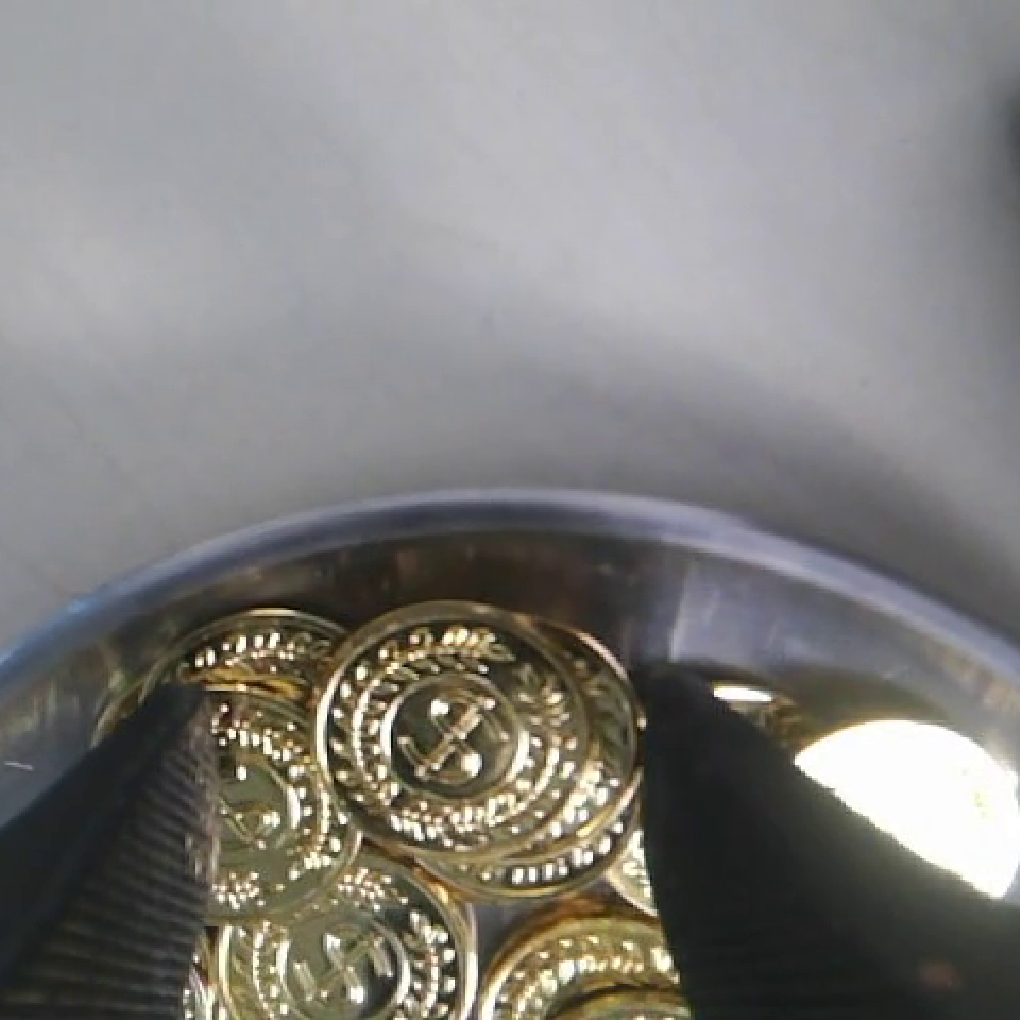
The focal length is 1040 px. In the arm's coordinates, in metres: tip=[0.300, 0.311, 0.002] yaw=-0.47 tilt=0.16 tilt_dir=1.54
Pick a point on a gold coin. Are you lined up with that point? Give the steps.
Gold coin: pixel (375, 950)
Going straight down, the gripper lands at: (434, 721)
Error right in the image ≈ -0.007 m
Error up in the image ≈ -0.034 m
Image right, in the arm's axes = (cos(yaw), sin(yaw)) = (cos(-0.47), sin(-0.47)) = (0.892, -0.453)
Image up, in the arm's axes = (-sin(yaw), cos(yaw)) = (0.453, 0.892)
Move = error right × image right + error up × image up = -0.007 × (0.892, -0.453) + (-0.034) × (0.453, 0.892) = (-0.022, -0.027) m
Goal = tip + move = (0.300, 0.311) + (-0.022, -0.027) = (0.278, 0.284) m
Distance to move = √((-0.022)² + (-0.027)²) = 0.035 m
Lined up (within 0.02 m)? 0.035 ≥ 0.02, so no
